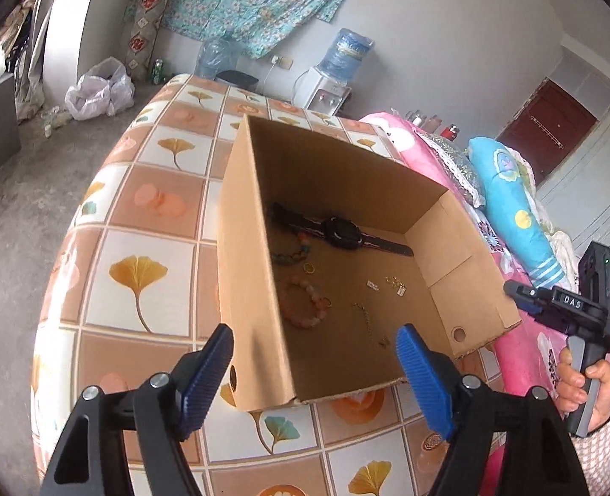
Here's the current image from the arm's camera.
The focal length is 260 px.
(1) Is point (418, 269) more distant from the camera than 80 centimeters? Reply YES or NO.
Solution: NO
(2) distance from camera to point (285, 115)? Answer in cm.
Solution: about 52.2 centimeters
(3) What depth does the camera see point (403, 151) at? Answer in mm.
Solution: about 638 millimeters
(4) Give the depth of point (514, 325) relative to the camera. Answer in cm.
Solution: about 22.4 centimeters
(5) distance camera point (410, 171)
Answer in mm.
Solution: about 301 millimeters
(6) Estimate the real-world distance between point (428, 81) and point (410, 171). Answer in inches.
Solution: about 85.9 inches
